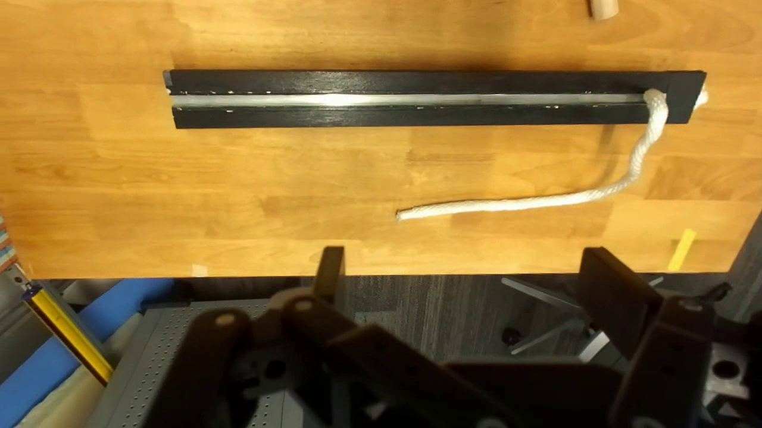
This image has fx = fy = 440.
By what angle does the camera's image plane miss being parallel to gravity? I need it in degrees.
61

